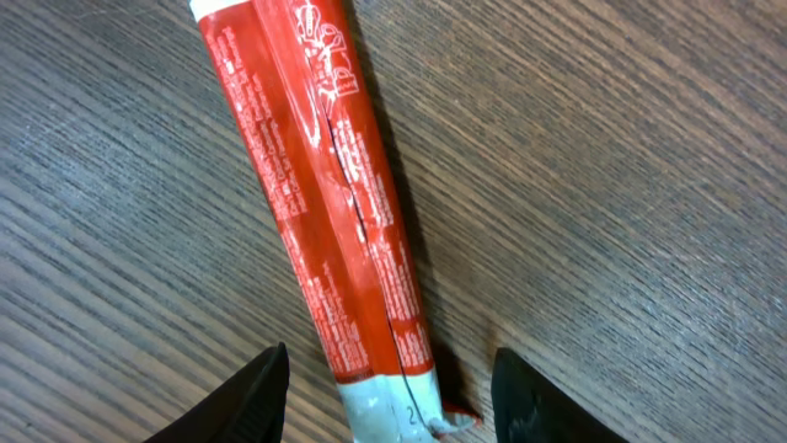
**Question:** What distance lies between the long red stick packet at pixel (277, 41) and the tips of the gripper?
**Answer:** approximately 7.5 centimetres

